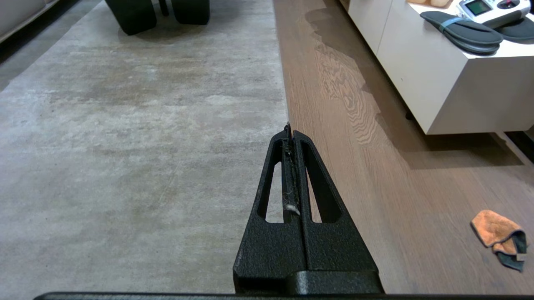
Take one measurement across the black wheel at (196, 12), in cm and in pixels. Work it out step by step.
Physical size ≈ 23.9 cm
Opposite edges: (174, 12), (209, 12)
Apparent size = 209 − 174 = 35 px
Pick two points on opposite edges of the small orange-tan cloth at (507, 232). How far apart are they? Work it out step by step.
Physical size ≈ 9.5 cm
Opposite edges: (492, 248), (517, 224)
Apparent size = √((517 − 492)² + (248 − 224)²) = 35 px
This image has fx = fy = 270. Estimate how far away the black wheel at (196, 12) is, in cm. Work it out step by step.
Distance = focal length × physical size / apparent size = 270 × 23.9 / 35 = 184.4 cm
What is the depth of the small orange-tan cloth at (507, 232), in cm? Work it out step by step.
Distance = focal length × physical size / apparent size = 270 × 9.5 / 35 = 73.3 cm
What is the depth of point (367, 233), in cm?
81.2
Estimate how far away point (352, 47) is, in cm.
160.3
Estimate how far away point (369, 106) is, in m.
1.225
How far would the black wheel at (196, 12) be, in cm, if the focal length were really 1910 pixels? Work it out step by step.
Distance = focal length × physical size / apparent size = 1910 × 23.9 / 35 = 1304.3 cm
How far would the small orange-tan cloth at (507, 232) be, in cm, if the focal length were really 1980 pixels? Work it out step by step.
Distance = focal length × physical size / apparent size = 1980 × 9.5 / 35 = 537.4 cm
